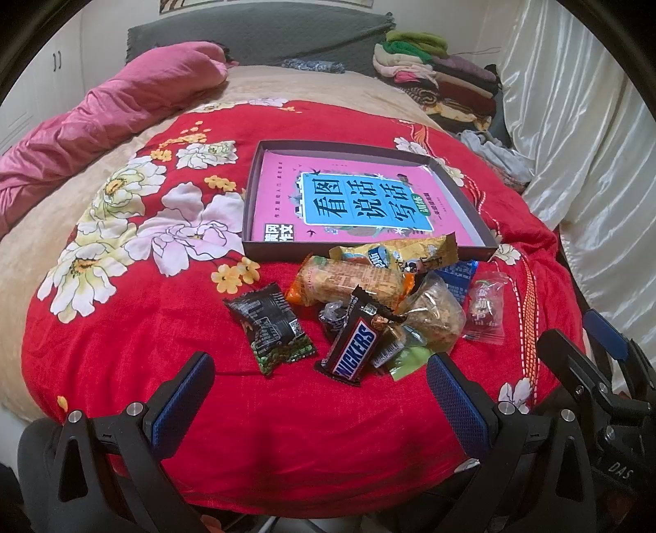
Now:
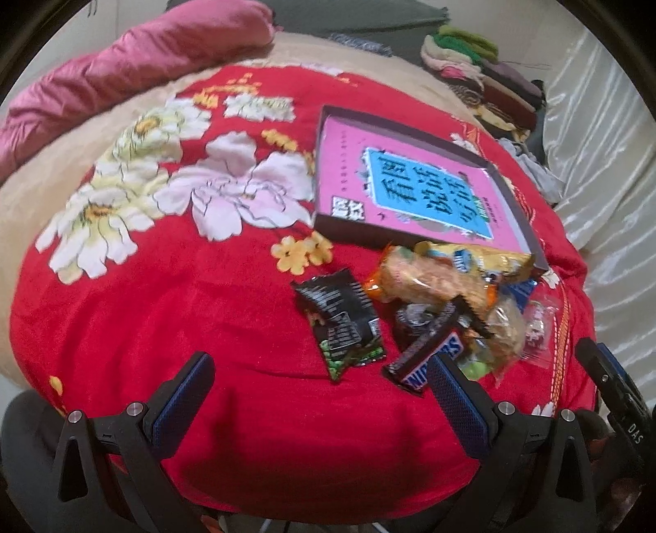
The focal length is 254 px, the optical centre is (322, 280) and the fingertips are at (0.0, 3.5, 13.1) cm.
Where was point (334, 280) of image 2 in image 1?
[260, 293]
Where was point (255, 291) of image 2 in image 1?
[201, 310]
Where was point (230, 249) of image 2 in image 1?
[181, 281]
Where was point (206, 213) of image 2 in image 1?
[163, 256]
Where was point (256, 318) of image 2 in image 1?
[203, 331]
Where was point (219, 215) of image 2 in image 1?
[172, 256]
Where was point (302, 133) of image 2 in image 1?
[242, 171]
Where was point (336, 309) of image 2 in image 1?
[257, 315]
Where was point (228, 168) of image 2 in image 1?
[182, 215]
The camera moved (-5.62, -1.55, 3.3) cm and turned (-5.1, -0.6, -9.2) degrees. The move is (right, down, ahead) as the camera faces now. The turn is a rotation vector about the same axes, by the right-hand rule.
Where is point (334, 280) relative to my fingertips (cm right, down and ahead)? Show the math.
Same point in image 1: (260, 293)
Lens distortion: small
Without the rotation = (260, 293) rotated by (5.1, 0.6, 9.2) degrees = (263, 261)
Parallax in x = 263 − 334 = -71 px
Pixels from centre = 263 − 322 = -59 px
Depth = (focal length × move right − pixels from centre × move ahead) ÷ parallax = (254 × (-5.62) − (-59) × 3.3) ÷ (-71) = (-1427.48 − (-194.7)) ÷ (-71) = -1232.78 ÷ (-71) = 17.4 cm
Right of the camera = (x − centre x) × depth ÷ focal length = (334 − 322) × 17.4 ÷ 254 = 0.8 cm
Down from the camera = (y − centre y) × depth ÷ focal length = (280 − 280) × 17.4 ÷ 254 = 0.0 cm
From the fingertips = (right, down, depth) − fingertips = (0.8, 0.0, 17.4) − (0.0, 3.5, 13.1) = (0.8, -3.5, 4.3) cm
Would the fingertips close on that exact spot? no
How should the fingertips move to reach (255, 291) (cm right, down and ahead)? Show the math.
Same point in image 1: (201, 310)
Lens distortion: too large to triangulate
Depth ≈ 16.1 cm
Right of the camera ≈ -4.4 cm
Down from the camera ≈ 0.7 cm
From the fingertips = (right, down, depth) − fingertips = (-4.4, 0.7, 16.1) − (0.0, 3.5, 13.1) = (-4.4, -2.8, 3.0) cm
Would the fingertips close on that exact spot? no
